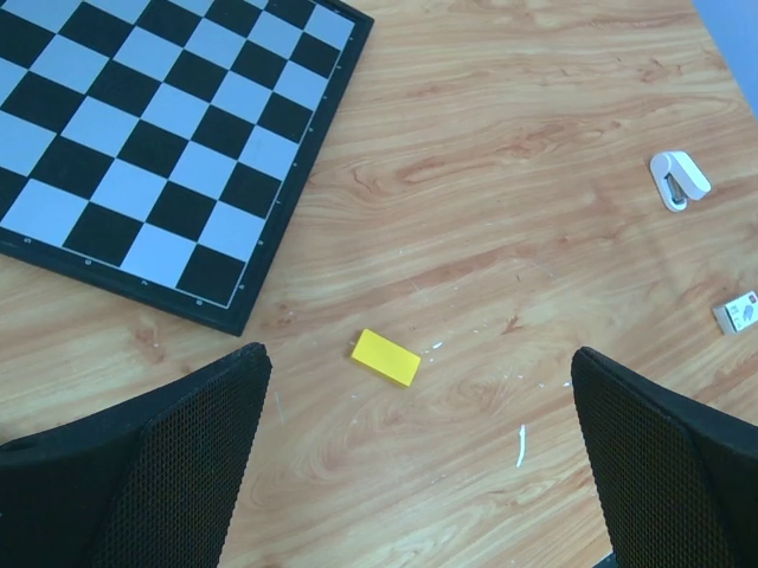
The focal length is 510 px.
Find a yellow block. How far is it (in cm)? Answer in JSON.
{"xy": [378, 352], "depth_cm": 38.3}
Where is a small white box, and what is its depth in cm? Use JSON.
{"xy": [737, 314], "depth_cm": 53.6}
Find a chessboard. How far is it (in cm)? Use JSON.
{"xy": [120, 118], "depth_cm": 35.4}
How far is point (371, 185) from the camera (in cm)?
43.7
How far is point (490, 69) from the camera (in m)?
0.532
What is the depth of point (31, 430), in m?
0.301
